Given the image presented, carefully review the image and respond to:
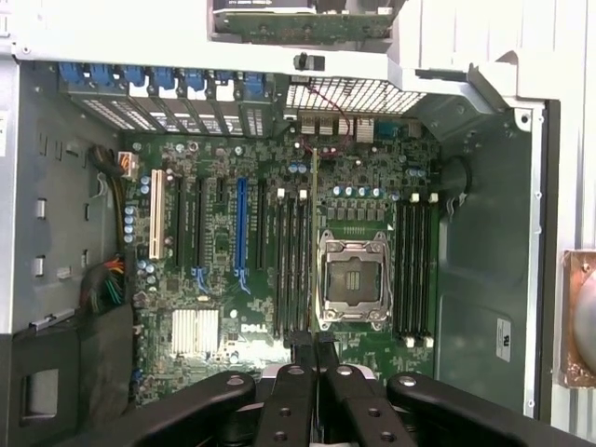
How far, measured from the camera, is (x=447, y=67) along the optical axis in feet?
0.82

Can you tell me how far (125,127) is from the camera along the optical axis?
34.5cm

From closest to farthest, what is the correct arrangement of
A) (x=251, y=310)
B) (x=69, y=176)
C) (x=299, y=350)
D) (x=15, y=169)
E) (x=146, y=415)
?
(x=146, y=415), (x=299, y=350), (x=15, y=169), (x=69, y=176), (x=251, y=310)

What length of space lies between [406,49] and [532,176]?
0.24 m

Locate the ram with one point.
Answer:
(314, 234)

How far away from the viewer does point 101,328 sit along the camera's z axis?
0.915 ft

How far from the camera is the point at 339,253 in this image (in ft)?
1.23

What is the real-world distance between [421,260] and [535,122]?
0.591ft

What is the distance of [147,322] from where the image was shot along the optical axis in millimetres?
364

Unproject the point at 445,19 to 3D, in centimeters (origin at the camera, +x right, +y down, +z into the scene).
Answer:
(16.9, -23.8, 41.3)

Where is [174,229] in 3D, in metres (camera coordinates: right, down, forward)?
(-0.123, 0.002, 0.366)

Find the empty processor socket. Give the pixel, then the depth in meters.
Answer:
(353, 280), 0.379 meters

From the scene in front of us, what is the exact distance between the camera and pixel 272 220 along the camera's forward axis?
14.75 inches

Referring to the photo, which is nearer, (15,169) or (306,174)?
(15,169)

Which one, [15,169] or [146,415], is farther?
[15,169]

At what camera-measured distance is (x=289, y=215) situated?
0.37 meters

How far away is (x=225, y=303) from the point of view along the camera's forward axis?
37.1 centimetres

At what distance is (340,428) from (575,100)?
496 millimetres

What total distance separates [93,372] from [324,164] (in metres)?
0.27
